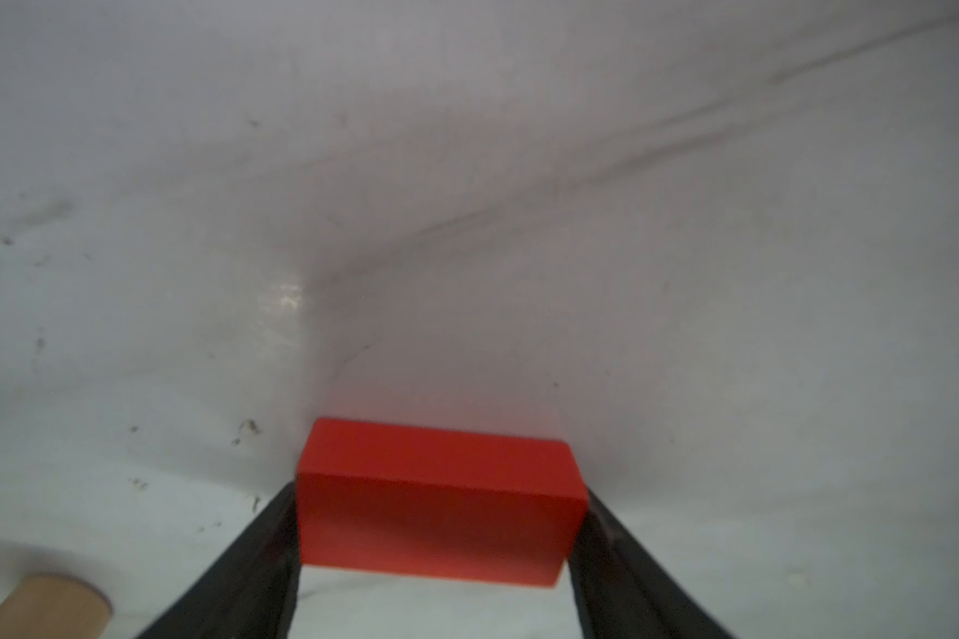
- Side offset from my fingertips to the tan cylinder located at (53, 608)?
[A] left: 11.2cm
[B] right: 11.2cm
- A
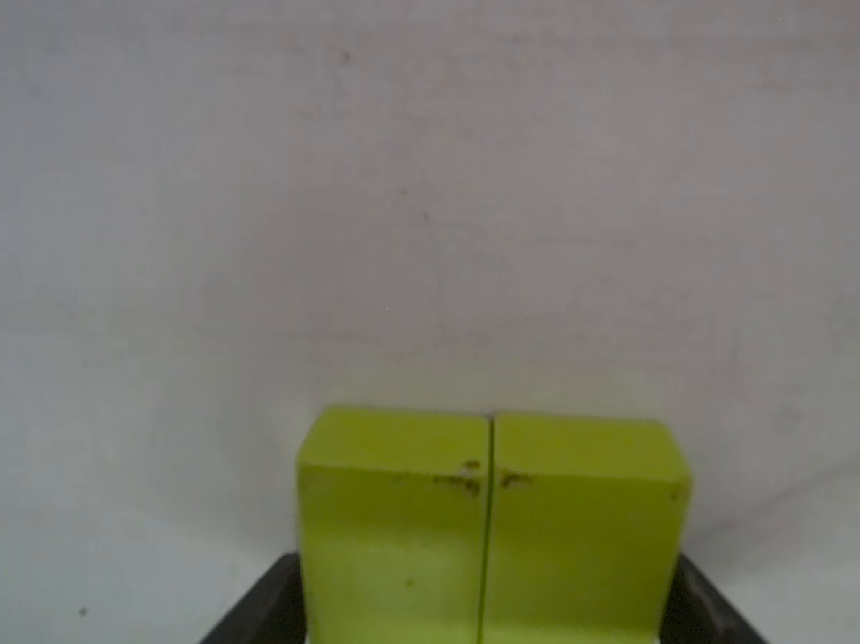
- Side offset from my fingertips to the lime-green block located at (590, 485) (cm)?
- Right: 1.7cm.
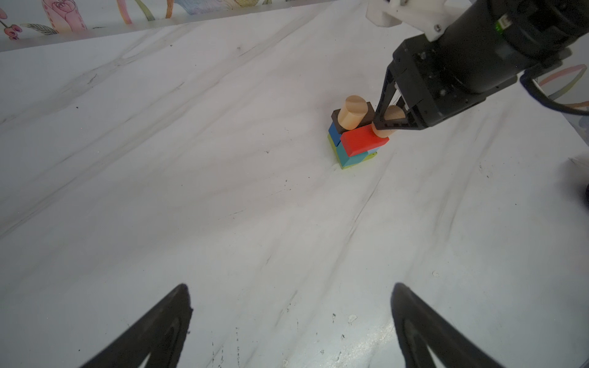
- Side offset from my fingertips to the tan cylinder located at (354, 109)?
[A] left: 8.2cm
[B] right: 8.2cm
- B
